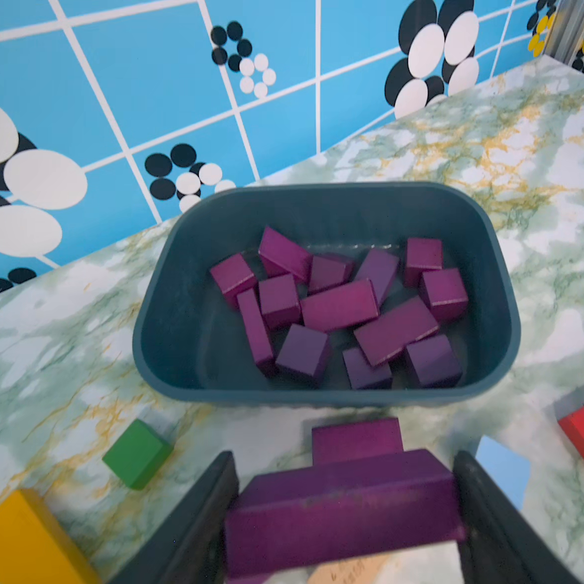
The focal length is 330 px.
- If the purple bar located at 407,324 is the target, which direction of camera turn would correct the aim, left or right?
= right
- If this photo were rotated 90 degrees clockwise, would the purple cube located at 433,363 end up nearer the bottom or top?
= bottom
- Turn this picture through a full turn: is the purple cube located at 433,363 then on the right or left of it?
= right
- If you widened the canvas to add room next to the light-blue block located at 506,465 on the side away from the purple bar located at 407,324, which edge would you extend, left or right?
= right
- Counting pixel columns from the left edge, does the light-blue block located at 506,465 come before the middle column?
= no
